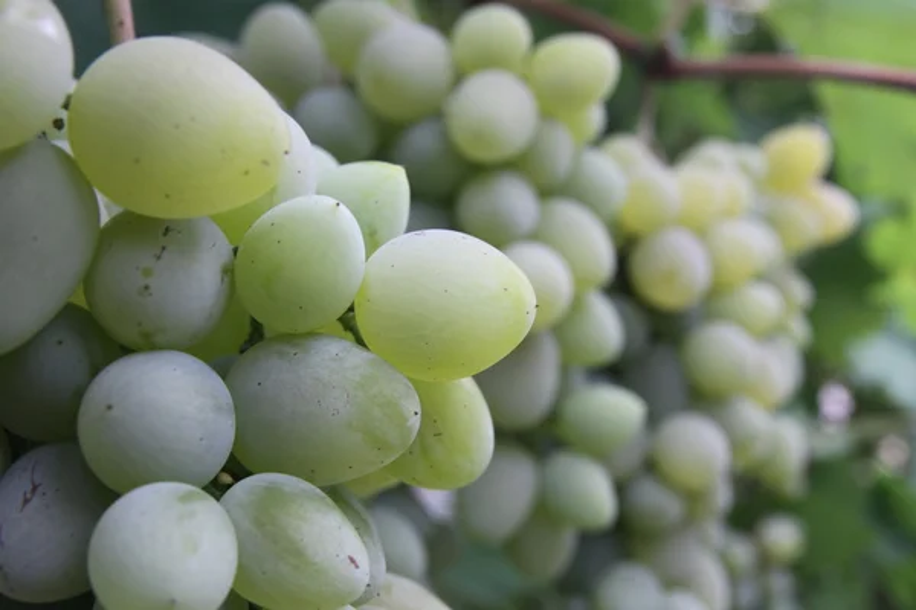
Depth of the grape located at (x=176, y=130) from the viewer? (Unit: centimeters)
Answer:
about 15.7 centimetres
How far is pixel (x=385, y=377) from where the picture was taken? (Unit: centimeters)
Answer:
about 16.9 centimetres
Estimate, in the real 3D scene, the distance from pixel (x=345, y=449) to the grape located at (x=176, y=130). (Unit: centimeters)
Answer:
about 4.3 centimetres
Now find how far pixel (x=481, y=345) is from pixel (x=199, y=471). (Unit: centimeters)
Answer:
about 3.7 centimetres
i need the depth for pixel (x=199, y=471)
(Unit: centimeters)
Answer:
about 15.9 centimetres
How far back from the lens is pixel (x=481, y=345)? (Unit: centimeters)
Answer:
about 16.9 centimetres
